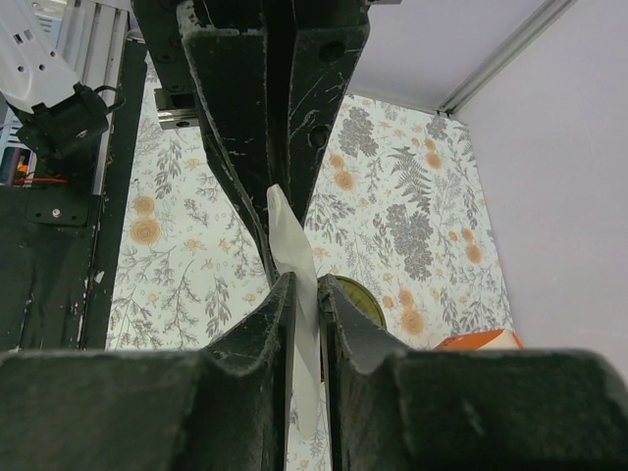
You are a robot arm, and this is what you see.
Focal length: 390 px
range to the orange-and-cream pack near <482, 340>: 56.0 centimetres
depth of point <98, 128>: 45.3 centimetres
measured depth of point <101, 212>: 53.7 centimetres
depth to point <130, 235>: 53.5 centimetres
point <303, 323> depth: 15.4 centimetres
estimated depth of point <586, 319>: 62.8 centimetres
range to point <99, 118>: 44.7 centimetres
